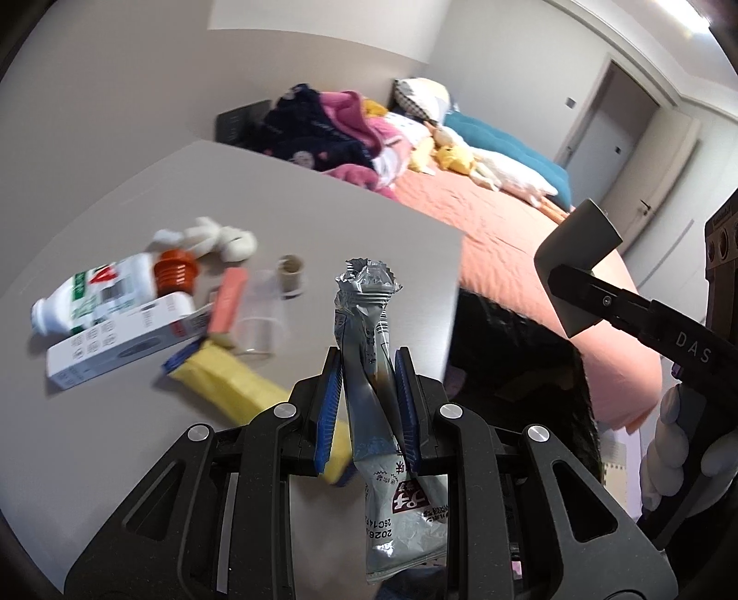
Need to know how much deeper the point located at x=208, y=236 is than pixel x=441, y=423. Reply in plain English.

About 0.157 meters further away.

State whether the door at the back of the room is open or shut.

Open.

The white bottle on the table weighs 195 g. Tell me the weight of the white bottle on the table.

The white bottle weighs 195 g.

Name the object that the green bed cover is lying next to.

The bed cover is pink-orange, not green.

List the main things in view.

A gripper holding a silver wrapper, a table with a white bottle, a box, a yellow packet and a clear cup, and a bed with pillows and clothes.

